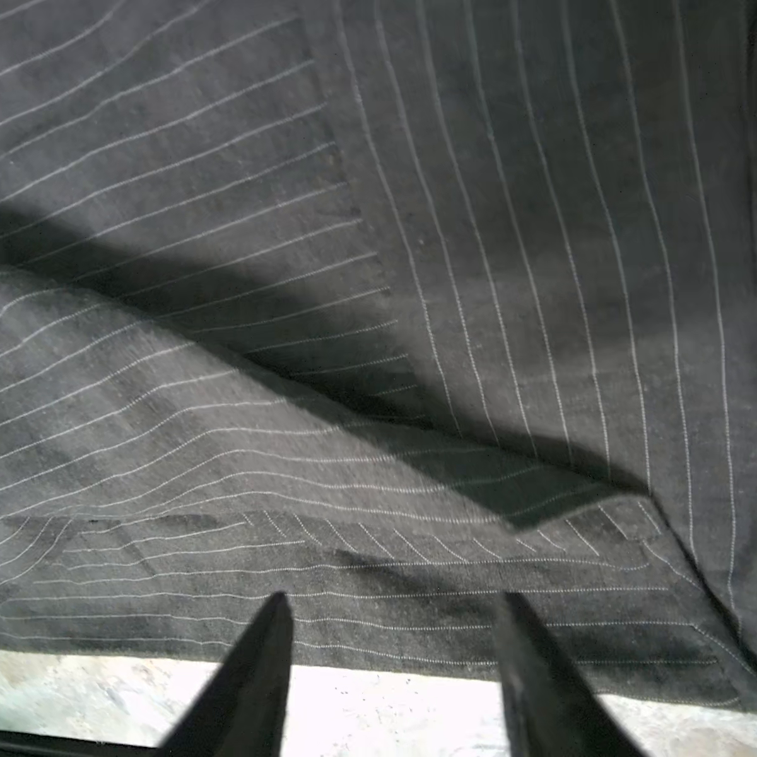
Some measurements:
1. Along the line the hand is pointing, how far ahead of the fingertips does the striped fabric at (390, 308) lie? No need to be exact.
8 centimeters.
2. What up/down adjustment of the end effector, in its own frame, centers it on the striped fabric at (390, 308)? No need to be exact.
Up: 4 centimeters.
